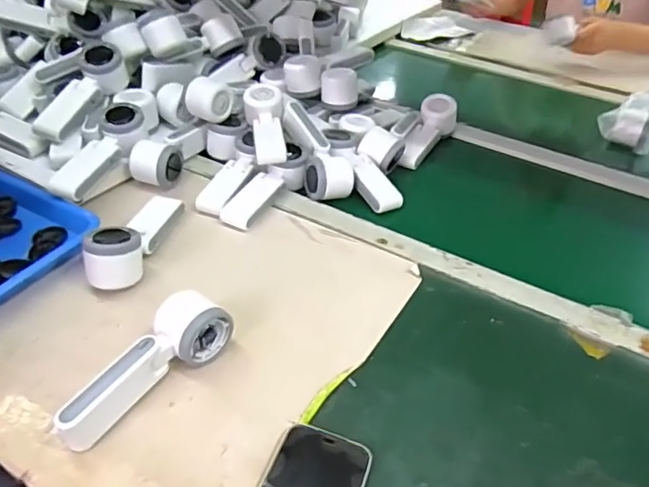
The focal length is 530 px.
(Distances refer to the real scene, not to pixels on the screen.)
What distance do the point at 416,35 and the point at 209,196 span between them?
903 millimetres

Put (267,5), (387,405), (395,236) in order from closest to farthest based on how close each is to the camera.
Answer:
(387,405) < (395,236) < (267,5)

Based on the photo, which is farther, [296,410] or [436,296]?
[436,296]

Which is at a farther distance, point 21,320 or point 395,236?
point 395,236

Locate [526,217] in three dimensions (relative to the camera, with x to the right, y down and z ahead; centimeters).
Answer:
(61.9, -7.8, 161.2)

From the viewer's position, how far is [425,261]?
2.104 ft

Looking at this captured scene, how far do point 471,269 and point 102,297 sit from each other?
0.420 meters

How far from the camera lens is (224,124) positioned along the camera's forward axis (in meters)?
0.822

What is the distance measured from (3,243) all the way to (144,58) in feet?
1.227

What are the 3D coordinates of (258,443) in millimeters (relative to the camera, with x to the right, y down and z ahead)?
(-56, 170, 457)

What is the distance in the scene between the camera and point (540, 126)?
1.481m

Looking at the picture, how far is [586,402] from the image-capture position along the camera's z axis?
0.494m

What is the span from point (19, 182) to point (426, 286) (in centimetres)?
53.4

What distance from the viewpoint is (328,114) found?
87.9 centimetres

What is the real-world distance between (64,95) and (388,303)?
54.4cm

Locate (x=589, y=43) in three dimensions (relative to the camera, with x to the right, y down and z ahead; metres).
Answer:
(0.600, -0.453, 1.188)

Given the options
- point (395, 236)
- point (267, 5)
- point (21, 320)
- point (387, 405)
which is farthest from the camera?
point (267, 5)

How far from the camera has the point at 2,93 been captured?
2.623 ft

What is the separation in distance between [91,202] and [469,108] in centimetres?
128.0

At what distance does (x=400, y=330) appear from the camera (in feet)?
1.844

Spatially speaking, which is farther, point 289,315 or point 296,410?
point 289,315

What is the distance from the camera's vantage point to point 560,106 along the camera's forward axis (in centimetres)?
138.9

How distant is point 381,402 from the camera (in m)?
0.498
